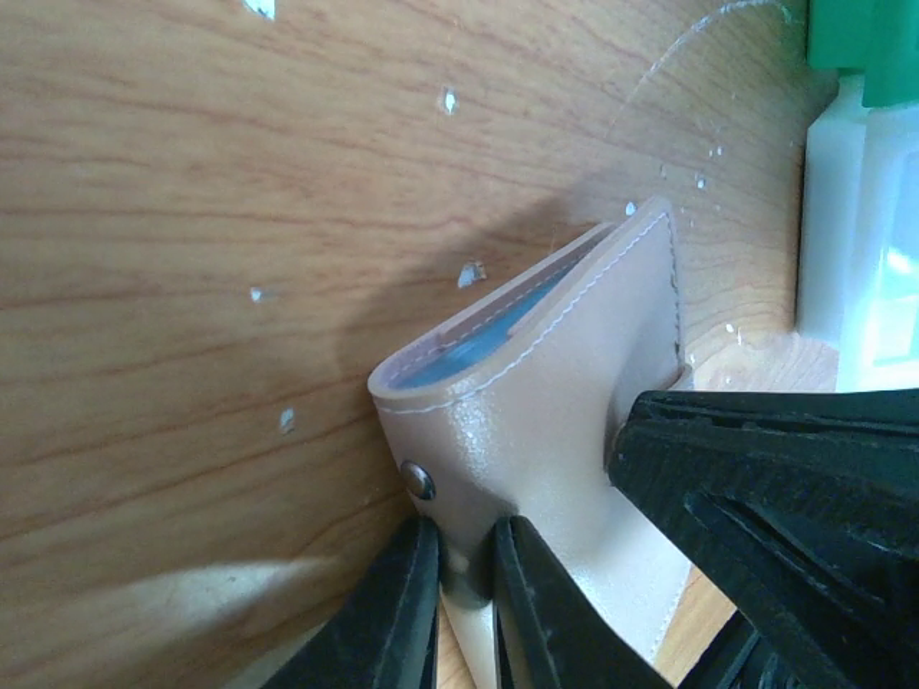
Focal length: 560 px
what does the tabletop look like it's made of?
Wood or wood-look laminate
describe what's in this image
Black gripper fingers are at a pale pinkish-beige stitched pouch with a metal snap on a chipped wood-grain surface, with a translucent container with a green top at the right edge.
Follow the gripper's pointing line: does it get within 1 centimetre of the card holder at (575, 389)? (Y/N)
N
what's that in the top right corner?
It's a translucent whitish container with a green top, partly out of frame.
